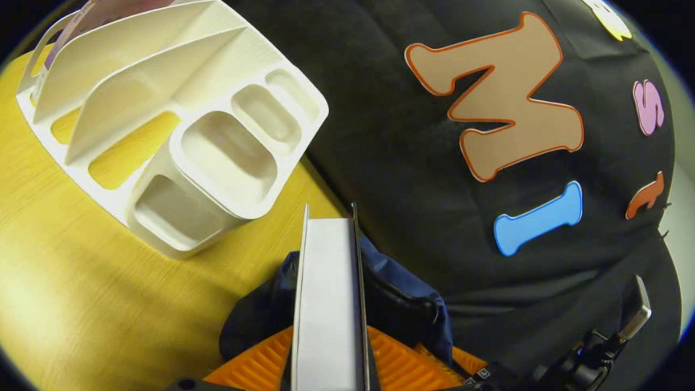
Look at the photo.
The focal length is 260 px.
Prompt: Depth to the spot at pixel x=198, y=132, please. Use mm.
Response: 172mm

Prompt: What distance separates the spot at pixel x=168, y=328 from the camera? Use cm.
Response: 17.0cm

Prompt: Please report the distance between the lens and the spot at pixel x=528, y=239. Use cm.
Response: 53.8cm

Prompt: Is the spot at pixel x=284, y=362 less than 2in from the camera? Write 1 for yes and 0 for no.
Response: 0

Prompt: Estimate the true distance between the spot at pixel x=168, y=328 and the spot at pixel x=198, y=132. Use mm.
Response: 208mm

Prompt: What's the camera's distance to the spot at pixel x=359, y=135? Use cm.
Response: 48.2cm

